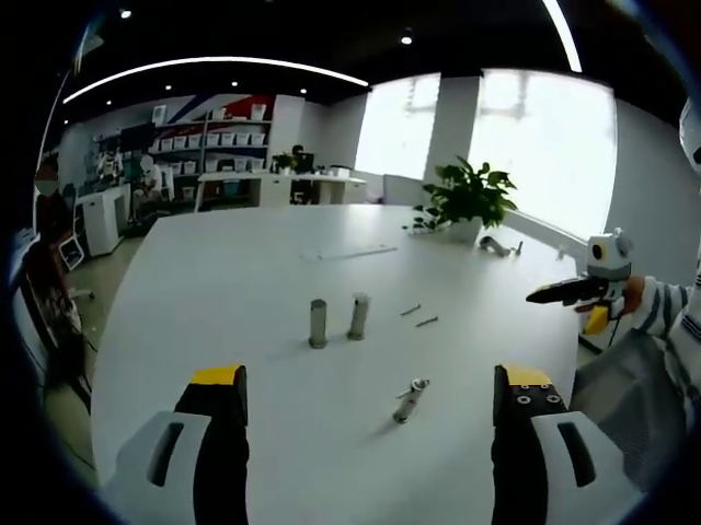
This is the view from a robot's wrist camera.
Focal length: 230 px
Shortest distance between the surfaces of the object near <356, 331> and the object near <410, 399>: 4.9 inches
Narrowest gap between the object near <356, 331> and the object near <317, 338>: 1.4 inches
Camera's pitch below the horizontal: 24°
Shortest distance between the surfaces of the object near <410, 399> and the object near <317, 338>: 5.0 inches
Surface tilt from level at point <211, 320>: 0°
